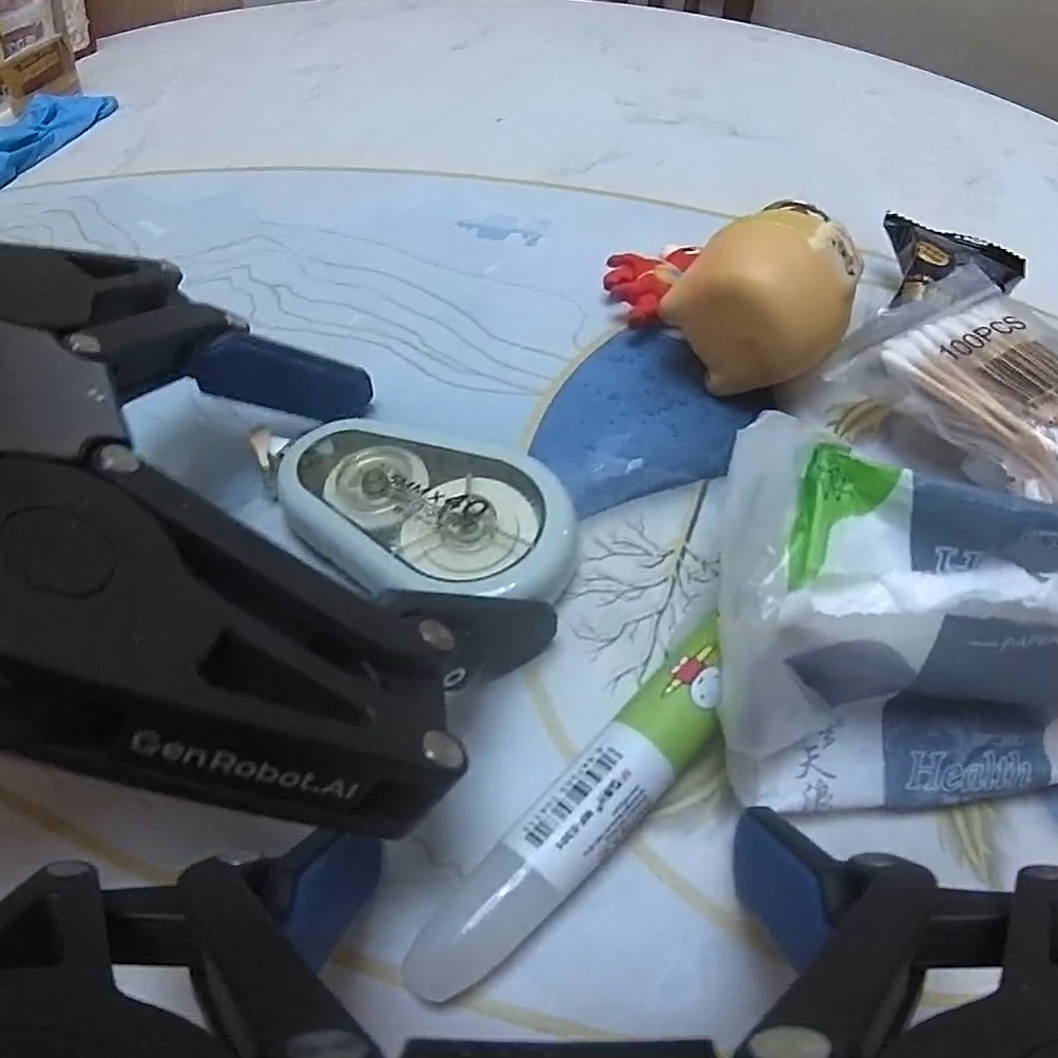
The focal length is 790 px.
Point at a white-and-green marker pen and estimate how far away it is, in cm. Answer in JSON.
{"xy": [568, 806], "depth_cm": 15.2}
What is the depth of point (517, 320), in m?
0.249
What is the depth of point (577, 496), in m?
0.213
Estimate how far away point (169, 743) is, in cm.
9.3
